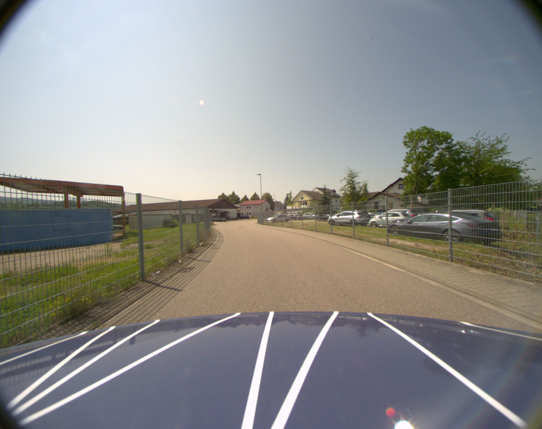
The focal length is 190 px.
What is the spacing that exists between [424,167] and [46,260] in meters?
46.4

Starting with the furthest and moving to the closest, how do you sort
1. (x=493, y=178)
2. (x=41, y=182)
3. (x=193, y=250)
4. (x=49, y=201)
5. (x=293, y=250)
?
(x=493, y=178) → (x=41, y=182) → (x=293, y=250) → (x=193, y=250) → (x=49, y=201)

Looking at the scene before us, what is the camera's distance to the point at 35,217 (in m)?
12.2

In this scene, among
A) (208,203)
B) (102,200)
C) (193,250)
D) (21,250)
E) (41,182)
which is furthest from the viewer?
(208,203)

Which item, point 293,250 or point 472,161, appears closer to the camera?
point 293,250

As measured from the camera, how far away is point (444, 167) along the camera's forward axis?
3511 cm

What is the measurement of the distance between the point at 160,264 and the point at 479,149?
153 feet

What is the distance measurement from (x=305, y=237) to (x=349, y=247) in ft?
15.2

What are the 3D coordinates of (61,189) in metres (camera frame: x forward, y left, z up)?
(17.91, 19.80, 2.50)

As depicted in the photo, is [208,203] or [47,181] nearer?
[47,181]

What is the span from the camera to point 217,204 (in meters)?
57.7

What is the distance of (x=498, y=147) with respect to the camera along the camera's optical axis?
2906cm

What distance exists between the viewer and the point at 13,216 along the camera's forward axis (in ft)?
38.4

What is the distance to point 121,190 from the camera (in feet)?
54.8

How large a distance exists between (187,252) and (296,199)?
6295 cm

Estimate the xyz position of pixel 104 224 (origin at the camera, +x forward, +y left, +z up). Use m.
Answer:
(14.22, 12.50, -0.57)

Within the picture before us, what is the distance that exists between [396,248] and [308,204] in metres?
57.4

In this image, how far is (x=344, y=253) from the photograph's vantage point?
765 cm

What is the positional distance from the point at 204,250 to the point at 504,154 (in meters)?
43.6

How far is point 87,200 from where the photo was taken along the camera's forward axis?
10.7ft

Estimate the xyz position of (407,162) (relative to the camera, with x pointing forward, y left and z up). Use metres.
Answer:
(33.04, -23.54, 9.46)

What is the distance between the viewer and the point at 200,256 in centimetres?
778
